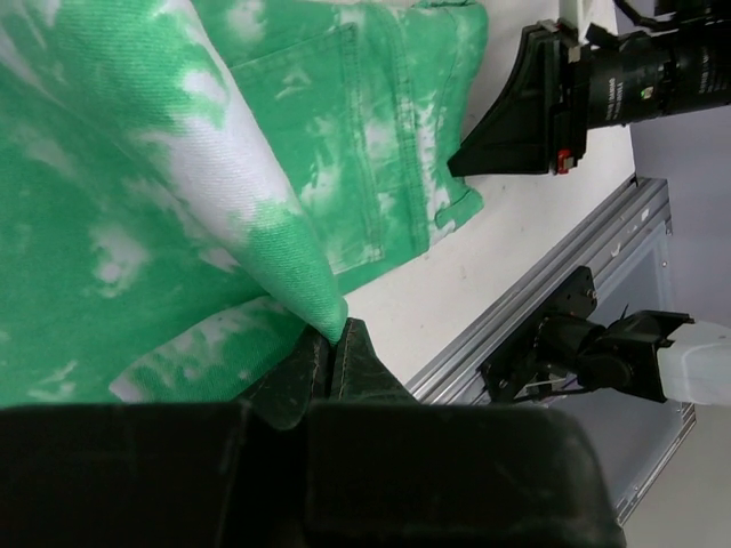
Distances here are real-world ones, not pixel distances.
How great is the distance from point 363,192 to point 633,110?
7.73 inches

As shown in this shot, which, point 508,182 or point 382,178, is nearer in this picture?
point 382,178

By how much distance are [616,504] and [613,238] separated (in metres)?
0.513

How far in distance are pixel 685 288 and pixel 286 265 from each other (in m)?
0.782

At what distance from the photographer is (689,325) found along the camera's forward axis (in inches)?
16.08

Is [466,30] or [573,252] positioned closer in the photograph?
[466,30]

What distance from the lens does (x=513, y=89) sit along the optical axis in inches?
12.69

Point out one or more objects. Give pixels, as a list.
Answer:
- green fabric (137, 171)

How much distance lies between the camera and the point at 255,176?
4.48 inches

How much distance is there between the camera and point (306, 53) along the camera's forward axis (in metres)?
0.273

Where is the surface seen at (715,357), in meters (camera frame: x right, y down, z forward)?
(0.296, 0.066, 0.366)

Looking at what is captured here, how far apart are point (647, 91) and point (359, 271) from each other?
0.763 feet

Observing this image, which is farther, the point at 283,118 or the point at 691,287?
the point at 691,287

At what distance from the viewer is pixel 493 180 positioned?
1.438ft

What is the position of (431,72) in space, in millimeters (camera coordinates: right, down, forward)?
(53, -145, 315)

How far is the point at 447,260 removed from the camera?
1.406ft

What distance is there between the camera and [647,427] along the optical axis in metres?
0.788

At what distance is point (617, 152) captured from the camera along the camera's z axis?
546 mm
